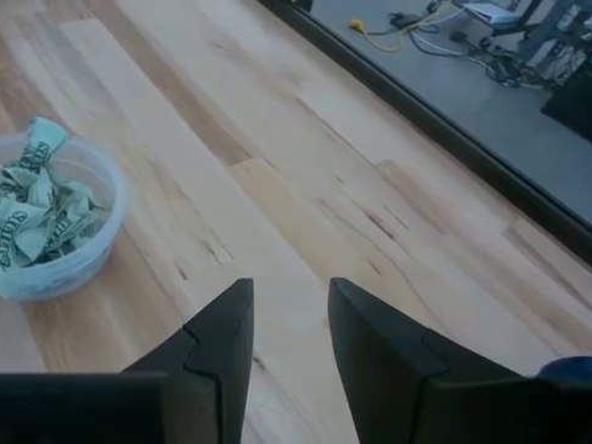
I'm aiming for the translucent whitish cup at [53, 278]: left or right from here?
left
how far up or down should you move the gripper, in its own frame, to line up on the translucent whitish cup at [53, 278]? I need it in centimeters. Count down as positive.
4.1
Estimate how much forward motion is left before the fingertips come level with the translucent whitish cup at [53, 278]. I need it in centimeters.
8.4
